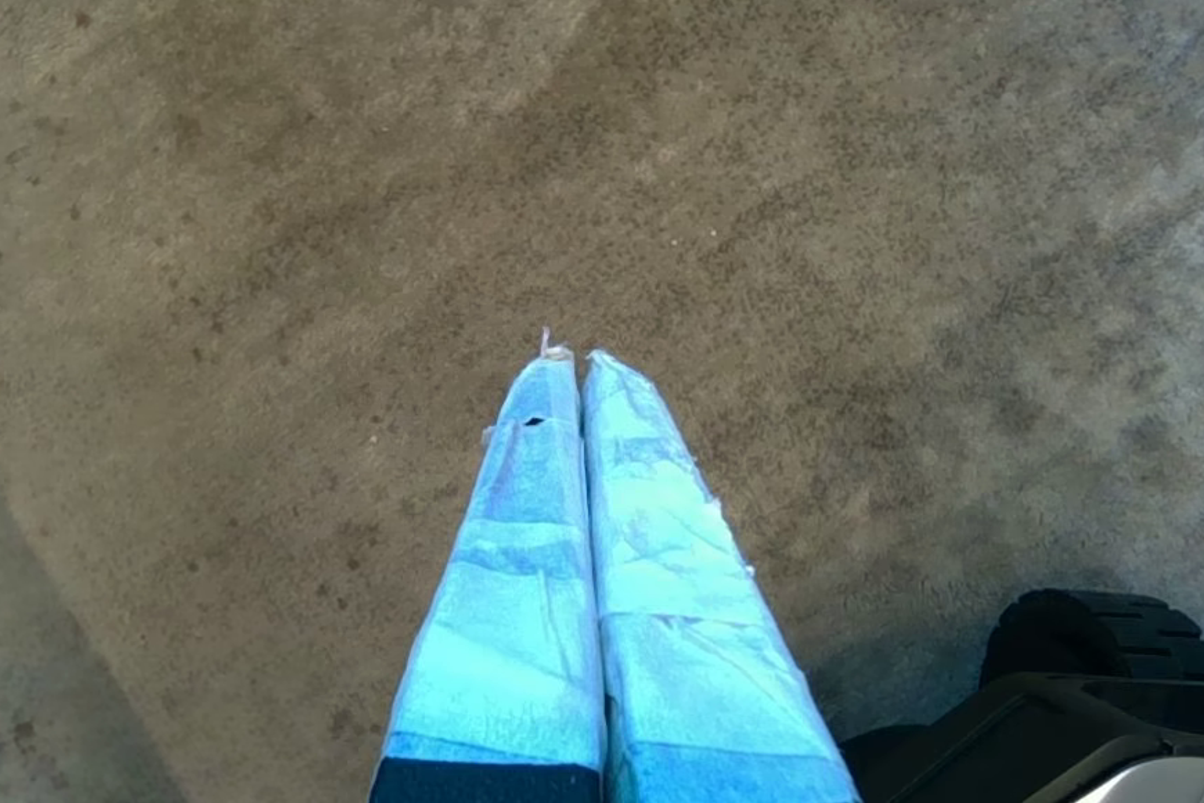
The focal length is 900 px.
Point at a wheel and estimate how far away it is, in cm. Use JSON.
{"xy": [1116, 634], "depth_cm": 44.9}
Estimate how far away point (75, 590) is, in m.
0.562
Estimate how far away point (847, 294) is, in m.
0.539
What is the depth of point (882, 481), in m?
0.551
